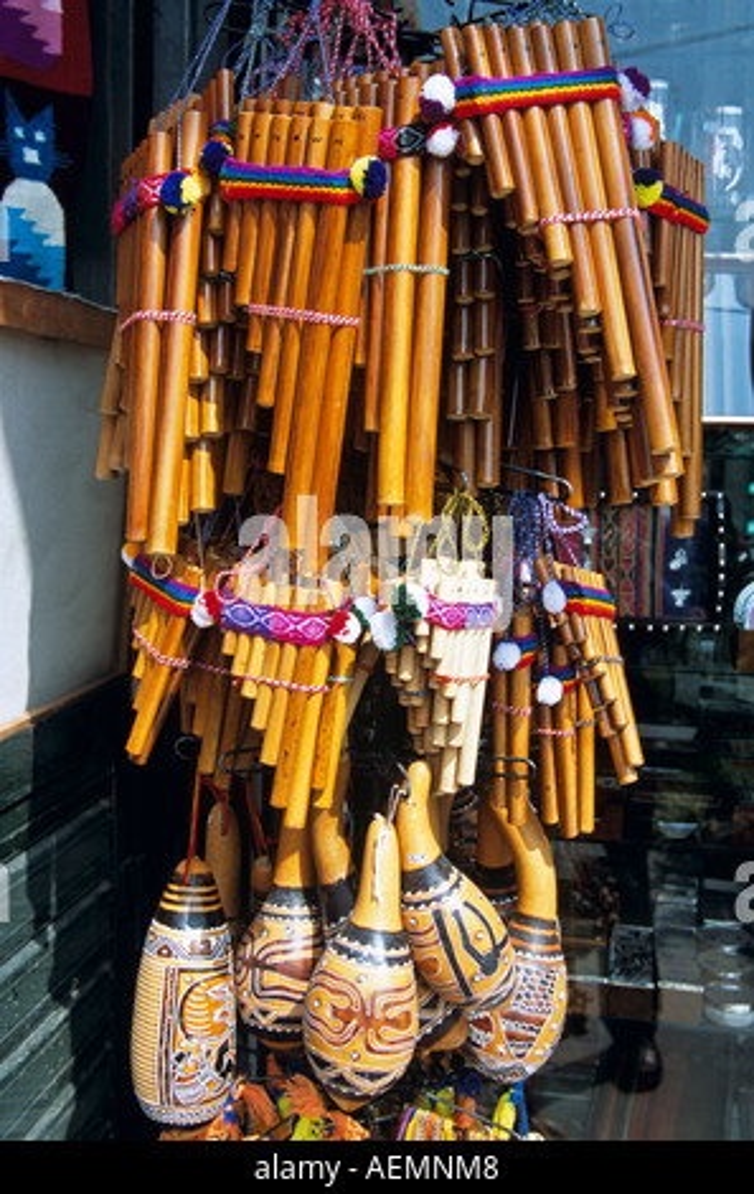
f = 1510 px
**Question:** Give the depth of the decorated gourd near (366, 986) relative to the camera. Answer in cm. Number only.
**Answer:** 130.1

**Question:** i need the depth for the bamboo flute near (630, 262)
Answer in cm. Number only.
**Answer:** 120.1

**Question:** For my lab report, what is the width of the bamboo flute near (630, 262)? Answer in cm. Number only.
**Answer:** 2.0

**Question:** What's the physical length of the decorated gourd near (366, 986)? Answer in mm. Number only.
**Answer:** 253

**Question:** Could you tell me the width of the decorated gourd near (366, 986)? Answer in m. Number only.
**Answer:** 0.091

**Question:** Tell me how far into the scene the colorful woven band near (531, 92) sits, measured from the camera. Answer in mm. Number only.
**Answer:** 1201

